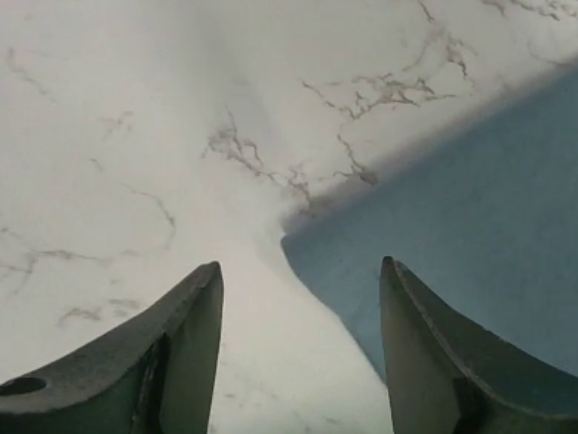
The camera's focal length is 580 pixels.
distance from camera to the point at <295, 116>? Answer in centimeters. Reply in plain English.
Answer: From the viewpoint of this photo, the point at <295, 116> is 20.2 centimeters away.
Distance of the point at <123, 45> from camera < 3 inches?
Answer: No.
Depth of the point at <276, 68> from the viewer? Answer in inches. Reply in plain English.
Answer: Along the camera's viewing axis, the point at <276, 68> is 7.7 inches out.
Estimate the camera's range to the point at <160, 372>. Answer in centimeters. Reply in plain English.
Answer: Seen from the camera, the point at <160, 372> lies at a depth of 8.7 centimeters.
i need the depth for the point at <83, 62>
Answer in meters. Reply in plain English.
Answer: In this image, the depth of the point at <83, 62> is roughly 0.205 meters.
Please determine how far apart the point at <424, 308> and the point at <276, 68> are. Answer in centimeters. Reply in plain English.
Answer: The distance from the point at <424, 308> to the point at <276, 68> is 11.4 centimeters.
